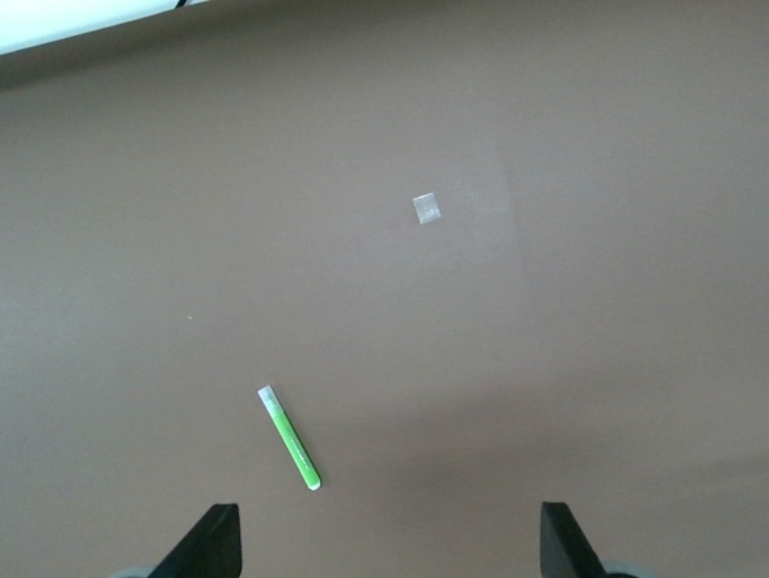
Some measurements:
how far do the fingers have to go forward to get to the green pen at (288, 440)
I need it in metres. 0.410
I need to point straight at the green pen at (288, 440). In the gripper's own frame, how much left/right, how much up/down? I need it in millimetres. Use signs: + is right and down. -146, 111
